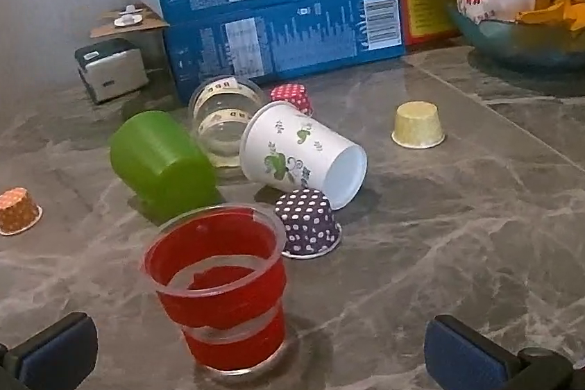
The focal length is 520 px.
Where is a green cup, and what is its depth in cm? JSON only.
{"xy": [164, 164], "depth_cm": 38.7}
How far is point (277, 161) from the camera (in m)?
0.380
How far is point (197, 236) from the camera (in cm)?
28.2
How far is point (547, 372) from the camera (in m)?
0.077
